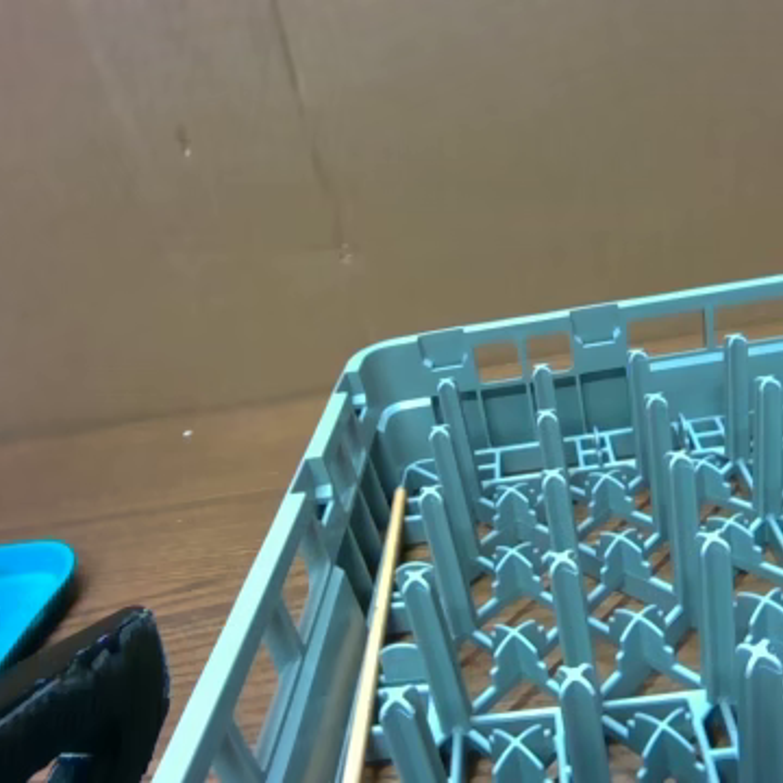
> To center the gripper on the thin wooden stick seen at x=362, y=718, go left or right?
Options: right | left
left
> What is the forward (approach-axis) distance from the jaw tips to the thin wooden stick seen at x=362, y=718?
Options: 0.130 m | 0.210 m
0.130 m
